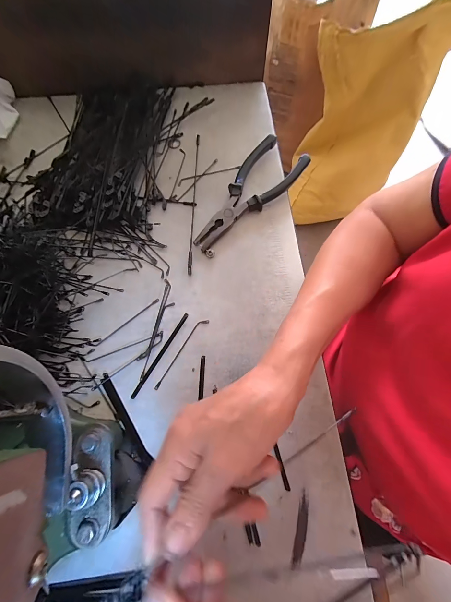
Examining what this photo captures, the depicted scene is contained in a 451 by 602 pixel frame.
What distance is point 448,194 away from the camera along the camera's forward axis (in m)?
0.198

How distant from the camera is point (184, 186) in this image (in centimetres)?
34.5

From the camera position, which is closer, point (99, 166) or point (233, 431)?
point (233, 431)

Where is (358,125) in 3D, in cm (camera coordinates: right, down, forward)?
(41.0, -54.1, 82.2)

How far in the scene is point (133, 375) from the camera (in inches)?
10.62

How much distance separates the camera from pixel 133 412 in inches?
10.26

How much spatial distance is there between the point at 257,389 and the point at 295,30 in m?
0.956

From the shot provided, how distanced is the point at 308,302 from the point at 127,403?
197mm

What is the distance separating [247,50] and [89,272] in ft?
1.268

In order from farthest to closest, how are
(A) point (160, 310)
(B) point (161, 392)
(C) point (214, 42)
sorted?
(C) point (214, 42)
(A) point (160, 310)
(B) point (161, 392)

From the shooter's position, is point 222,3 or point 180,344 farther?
point 222,3

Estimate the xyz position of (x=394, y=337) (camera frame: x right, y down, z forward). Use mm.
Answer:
(143, 31, 226)

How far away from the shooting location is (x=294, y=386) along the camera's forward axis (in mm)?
174

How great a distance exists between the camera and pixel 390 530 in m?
0.294

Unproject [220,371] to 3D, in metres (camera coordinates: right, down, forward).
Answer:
(-0.005, 0.072, 0.273)

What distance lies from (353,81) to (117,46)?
700 millimetres

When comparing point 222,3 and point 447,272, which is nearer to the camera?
point 447,272

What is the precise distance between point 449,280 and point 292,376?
0.128 meters

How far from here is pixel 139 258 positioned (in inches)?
12.32

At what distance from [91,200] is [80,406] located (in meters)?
0.225

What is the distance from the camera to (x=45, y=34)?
32.7 cm

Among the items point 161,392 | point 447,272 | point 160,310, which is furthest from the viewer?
point 160,310

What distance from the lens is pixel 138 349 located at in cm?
27.9
